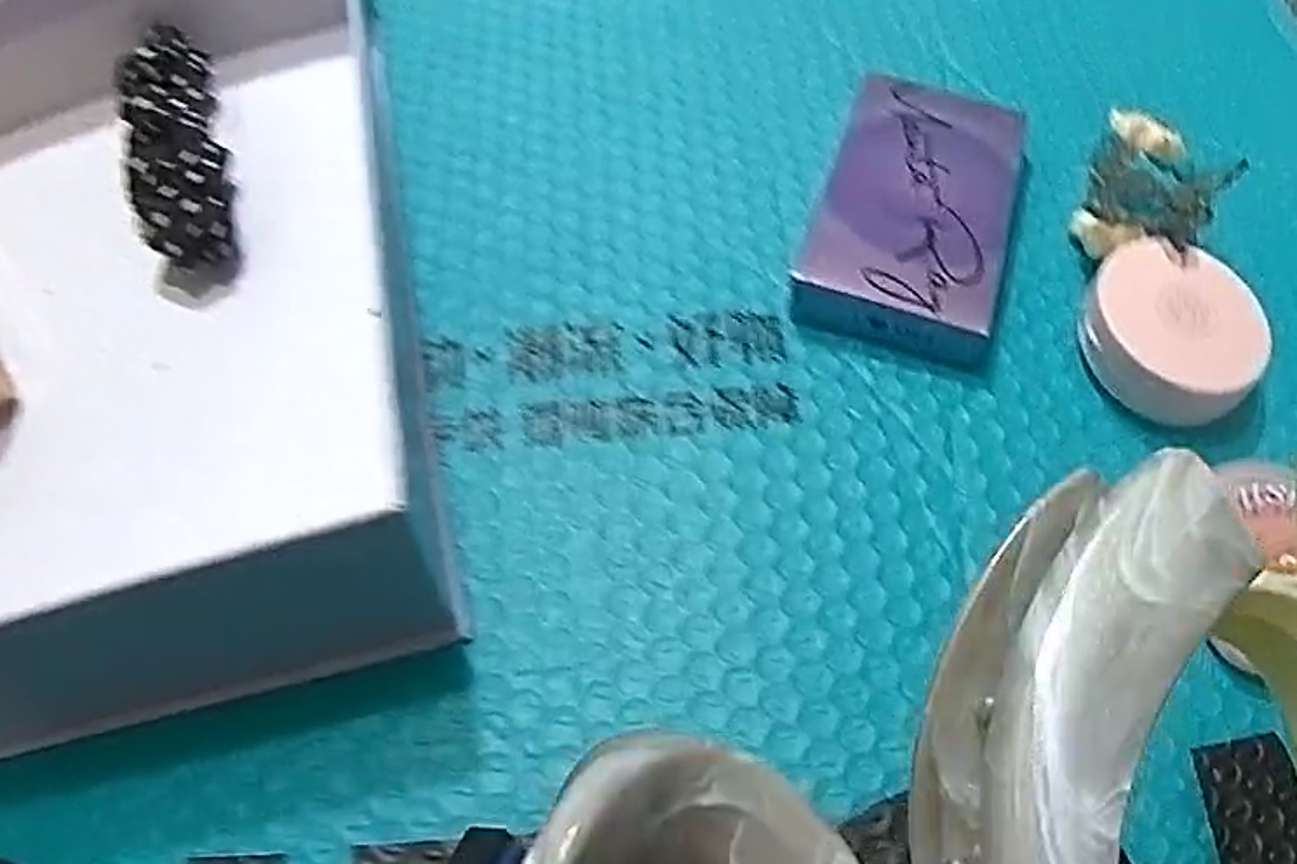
Input: Suppose the picture is drawn on a screen starting at its bottom row. Which shows up first, the pink round compact or the black hair clip?
A. the pink round compact
B. the black hair clip
Output: A.
Input: Does a tool sliding straight from the pink round compact to the black hair clip move toward the image's right edge?
A. no
B. yes
Output: A.
Input: Packing a shelf left to right in the order shown in the photo, does the pink round compact go in before or after the black hair clip?
A. before
B. after
Output: B.
Input: To centre the purple box near <907, 232> by trimming the frame, which side should I trim, right or left?
A. right
B. left
Output: B.
Input: If a horizontal line swept down the image from its top edge, which would it touch first, the pink round compact or the black hair clip?
A. the black hair clip
B. the pink round compact
Output: A.
